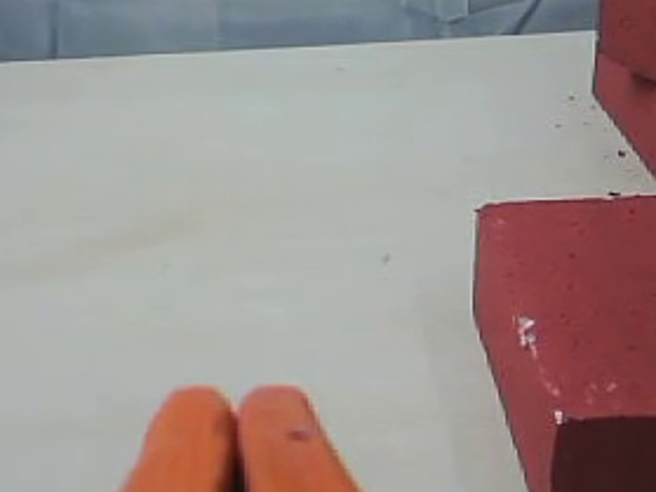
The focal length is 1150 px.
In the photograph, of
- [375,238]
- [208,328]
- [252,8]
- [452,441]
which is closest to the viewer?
[452,441]

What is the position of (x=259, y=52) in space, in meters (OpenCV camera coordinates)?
(-0.041, -0.116, 0.689)

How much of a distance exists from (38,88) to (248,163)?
6.23 inches

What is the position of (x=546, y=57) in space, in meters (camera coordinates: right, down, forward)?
(0.125, -0.108, 0.673)

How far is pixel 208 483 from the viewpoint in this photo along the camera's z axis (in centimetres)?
9.6

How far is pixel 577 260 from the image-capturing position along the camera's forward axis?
1.337ft

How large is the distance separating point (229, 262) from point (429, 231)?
9.0cm

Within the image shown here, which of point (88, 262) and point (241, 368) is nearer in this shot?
point (241, 368)

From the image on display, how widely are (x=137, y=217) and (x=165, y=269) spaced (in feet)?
0.15

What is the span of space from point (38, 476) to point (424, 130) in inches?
11.44

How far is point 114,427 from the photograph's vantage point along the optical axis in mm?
408

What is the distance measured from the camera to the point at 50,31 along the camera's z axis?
71.2 cm

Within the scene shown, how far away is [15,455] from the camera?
39.6 cm

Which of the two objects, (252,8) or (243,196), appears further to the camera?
(252,8)

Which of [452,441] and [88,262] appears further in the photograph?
[88,262]

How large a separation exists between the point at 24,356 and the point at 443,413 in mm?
159

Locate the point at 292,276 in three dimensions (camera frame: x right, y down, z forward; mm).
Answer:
(-15, 13, 486)

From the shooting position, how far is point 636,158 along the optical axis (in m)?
0.57

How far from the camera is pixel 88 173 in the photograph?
56.4cm

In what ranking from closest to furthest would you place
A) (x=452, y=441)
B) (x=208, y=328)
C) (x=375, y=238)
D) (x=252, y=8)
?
(x=452, y=441)
(x=208, y=328)
(x=375, y=238)
(x=252, y=8)

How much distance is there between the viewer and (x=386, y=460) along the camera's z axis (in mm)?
396

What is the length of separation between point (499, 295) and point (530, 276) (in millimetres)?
14

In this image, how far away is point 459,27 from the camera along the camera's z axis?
732 millimetres
